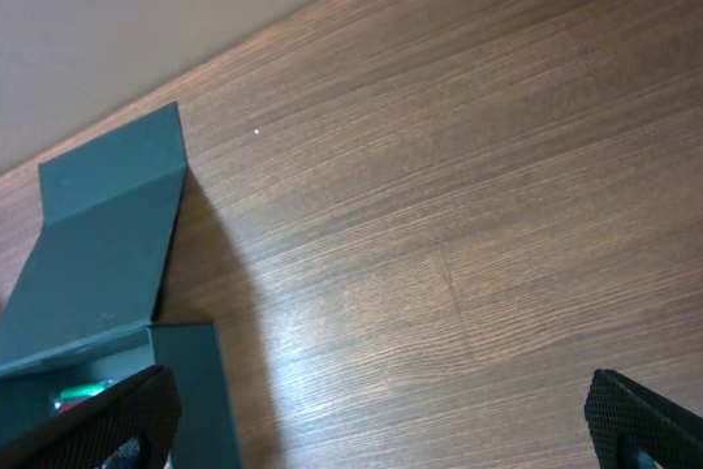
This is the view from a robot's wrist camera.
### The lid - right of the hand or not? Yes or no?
No

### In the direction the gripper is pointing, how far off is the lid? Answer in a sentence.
To be level with the lid, the gripper must still advance 24.5 cm.

